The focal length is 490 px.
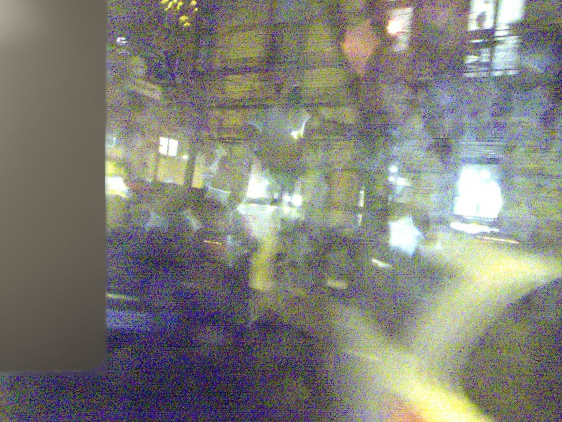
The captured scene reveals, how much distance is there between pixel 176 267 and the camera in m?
3.18

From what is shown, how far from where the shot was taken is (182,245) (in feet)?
10.5

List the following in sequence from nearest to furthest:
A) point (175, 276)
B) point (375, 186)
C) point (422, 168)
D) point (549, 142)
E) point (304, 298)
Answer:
point (175, 276), point (304, 298), point (375, 186), point (549, 142), point (422, 168)

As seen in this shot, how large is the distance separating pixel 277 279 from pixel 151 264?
580cm

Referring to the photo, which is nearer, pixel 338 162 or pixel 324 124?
pixel 324 124

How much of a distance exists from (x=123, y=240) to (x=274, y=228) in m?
5.57

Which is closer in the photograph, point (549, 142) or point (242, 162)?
point (549, 142)

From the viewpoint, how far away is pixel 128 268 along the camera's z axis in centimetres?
315

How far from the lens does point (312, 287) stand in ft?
27.8

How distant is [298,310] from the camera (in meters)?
7.53

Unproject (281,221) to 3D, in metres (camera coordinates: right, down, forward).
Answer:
(0.01, 0.18, 8.81)

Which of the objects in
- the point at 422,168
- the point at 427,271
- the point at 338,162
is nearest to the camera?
the point at 427,271

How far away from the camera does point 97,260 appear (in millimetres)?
3134

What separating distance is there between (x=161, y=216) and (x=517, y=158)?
365 inches

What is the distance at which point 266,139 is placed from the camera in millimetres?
13989

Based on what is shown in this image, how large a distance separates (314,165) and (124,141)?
4.77 m

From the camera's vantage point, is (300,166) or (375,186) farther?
(300,166)

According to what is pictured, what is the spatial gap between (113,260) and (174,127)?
415 inches

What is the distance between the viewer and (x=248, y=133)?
14.1 meters

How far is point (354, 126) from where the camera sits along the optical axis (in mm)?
9030

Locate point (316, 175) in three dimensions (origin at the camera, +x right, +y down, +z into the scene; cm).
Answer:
(93, -89, 1293)

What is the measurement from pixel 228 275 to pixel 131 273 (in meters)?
0.64

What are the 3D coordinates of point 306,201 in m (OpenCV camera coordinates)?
(0.68, -0.24, 13.03)
